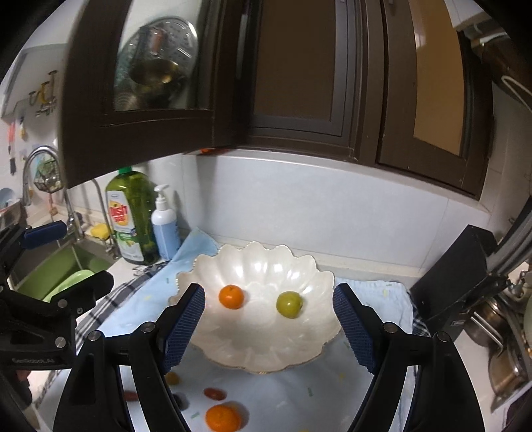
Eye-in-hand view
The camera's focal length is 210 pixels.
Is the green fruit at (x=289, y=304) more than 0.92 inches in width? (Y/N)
Y
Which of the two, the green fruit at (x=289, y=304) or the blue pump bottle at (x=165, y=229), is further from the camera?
blue pump bottle
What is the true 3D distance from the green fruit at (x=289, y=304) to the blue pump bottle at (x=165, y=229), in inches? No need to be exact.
12
